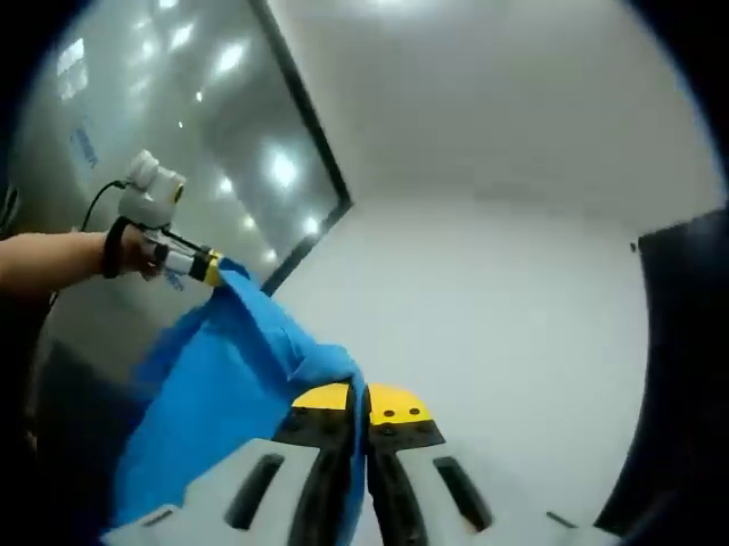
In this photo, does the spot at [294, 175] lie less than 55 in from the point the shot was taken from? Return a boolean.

True

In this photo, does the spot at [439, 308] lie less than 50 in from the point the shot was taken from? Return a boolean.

True

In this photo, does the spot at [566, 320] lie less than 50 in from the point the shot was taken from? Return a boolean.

True

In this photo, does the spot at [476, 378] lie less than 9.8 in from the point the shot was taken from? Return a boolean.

False

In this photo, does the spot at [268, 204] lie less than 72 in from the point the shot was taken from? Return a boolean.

True

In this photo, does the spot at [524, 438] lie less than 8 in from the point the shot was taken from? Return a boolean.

False

